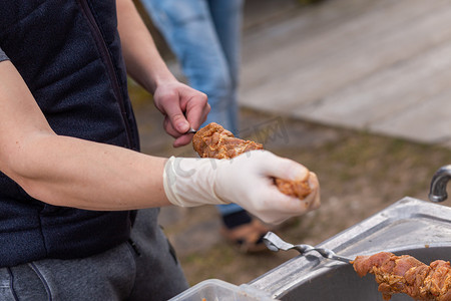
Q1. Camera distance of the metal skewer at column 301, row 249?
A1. Approx. 1.35 meters.

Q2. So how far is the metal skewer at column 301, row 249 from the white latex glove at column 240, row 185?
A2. Approx. 0.33 meters.

